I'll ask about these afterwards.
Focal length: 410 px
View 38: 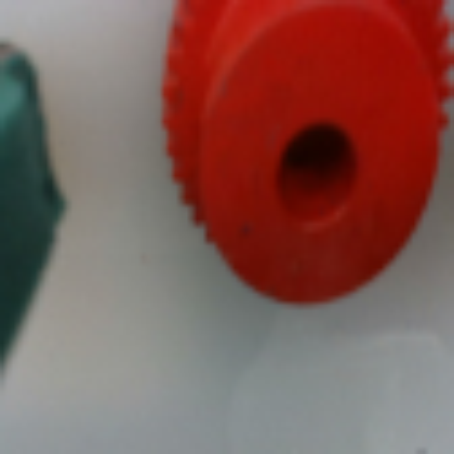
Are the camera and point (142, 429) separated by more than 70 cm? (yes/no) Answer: No.
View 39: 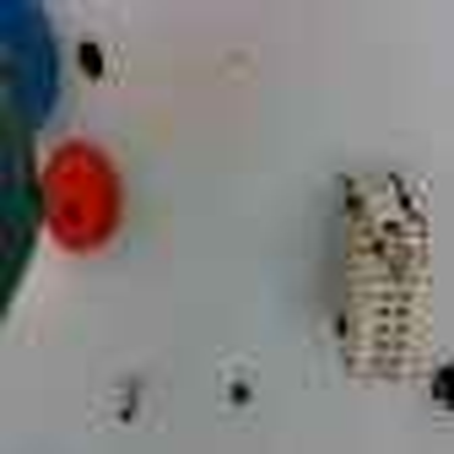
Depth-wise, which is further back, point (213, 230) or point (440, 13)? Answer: Point (213, 230).
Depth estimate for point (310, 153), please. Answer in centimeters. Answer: Around 24.2 cm.
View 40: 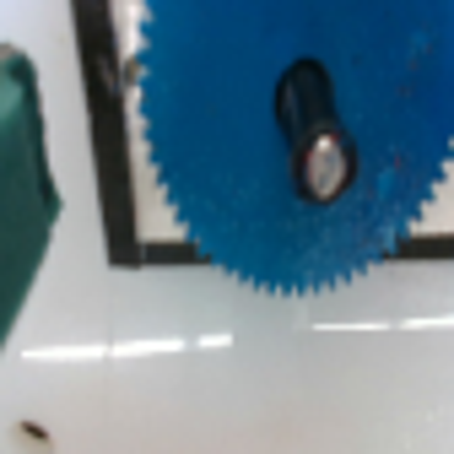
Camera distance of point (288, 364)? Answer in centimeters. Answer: Around 30.4 cm.
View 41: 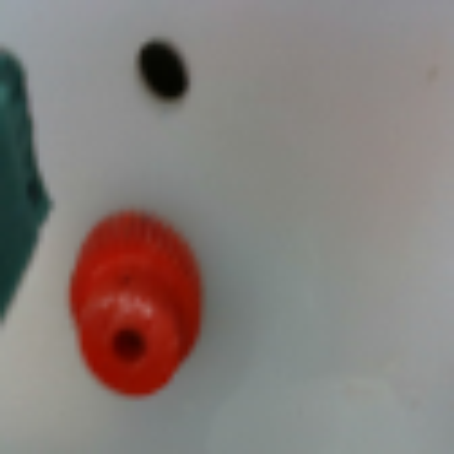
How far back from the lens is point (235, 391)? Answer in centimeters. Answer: Around 26.2 cm.
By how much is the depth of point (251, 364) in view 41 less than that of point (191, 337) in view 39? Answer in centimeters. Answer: 4.5 cm.
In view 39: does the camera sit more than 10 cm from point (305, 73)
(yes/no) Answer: Yes.
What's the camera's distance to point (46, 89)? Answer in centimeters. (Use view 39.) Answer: Around 24.2 cm.
